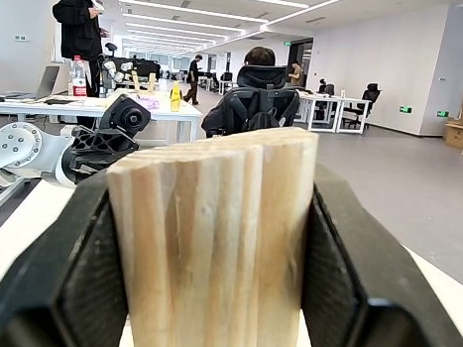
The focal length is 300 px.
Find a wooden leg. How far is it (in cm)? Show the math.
Location: (210, 210)
Edge pixels: (121, 250), (302, 250)
Span in the image = 302 - 121 = 181 px
True span ≈ 4.2 cm
Distance = focal length × true span / span in the image = 300 × 4.2 / 181 = 7.0 cm
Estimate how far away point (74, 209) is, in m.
0.067
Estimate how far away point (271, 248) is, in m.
0.070
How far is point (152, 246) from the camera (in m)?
0.069
